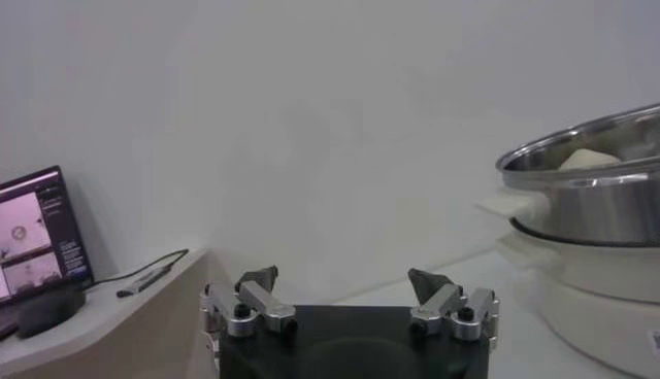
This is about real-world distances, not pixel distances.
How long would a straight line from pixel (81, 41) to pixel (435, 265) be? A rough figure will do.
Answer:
Roughly 84 cm.
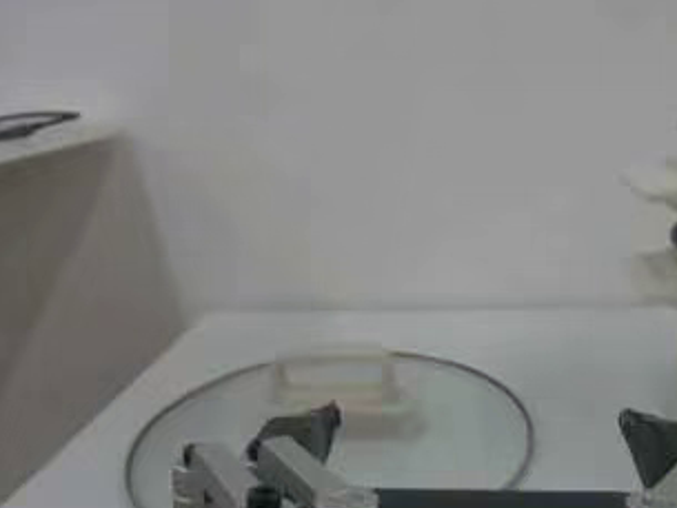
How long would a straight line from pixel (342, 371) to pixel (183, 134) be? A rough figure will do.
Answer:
Roughly 30 cm.
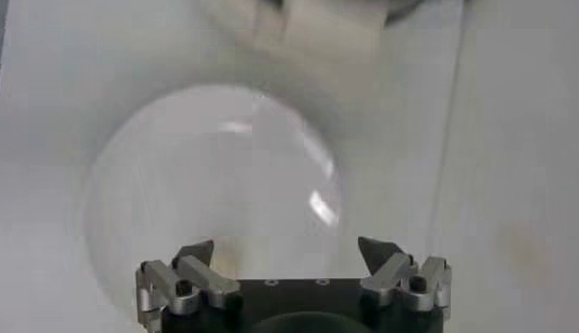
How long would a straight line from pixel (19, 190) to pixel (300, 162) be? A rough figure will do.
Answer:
Roughly 32 cm.
